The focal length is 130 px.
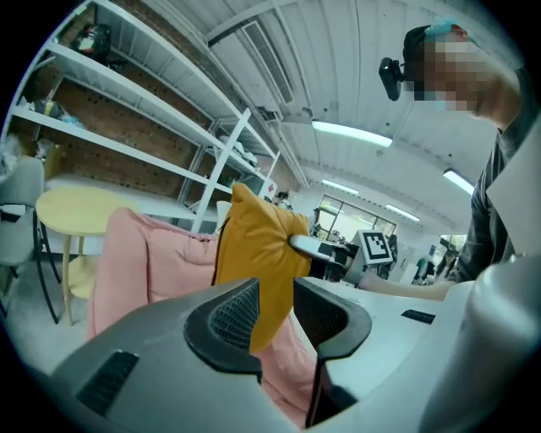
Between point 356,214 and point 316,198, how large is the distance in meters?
1.764

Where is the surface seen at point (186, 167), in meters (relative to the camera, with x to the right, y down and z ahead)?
(-1.214, -0.687, 1.530)

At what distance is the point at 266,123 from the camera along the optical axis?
2.208 m

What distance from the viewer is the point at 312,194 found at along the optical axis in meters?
5.317

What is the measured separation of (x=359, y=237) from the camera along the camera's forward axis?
0.202 meters

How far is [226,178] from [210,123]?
84.7 centimetres

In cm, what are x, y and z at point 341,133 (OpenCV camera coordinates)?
(103.3, -126.2, 161.4)

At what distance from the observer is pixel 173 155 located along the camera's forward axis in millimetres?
1311

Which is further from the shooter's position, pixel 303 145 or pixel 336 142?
pixel 303 145

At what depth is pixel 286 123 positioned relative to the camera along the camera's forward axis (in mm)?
2242

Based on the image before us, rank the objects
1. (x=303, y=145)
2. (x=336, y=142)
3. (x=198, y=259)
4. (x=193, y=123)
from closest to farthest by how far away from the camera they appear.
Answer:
1. (x=198, y=259)
2. (x=193, y=123)
3. (x=336, y=142)
4. (x=303, y=145)

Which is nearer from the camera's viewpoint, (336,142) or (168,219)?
(168,219)

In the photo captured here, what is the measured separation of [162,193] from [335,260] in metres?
1.992

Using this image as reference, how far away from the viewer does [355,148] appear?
2.259m

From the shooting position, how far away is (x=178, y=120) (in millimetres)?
790

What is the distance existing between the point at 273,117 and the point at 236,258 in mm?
2710

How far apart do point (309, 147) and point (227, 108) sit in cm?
255.3

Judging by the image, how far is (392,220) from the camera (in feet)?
13.005

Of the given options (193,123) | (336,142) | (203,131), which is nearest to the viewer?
(193,123)

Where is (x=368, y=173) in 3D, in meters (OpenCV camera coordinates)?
(2.537, -1.120, 2.838)

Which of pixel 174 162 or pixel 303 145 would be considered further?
pixel 303 145

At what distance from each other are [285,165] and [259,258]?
13.549 ft

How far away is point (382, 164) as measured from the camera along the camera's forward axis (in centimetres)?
219.9
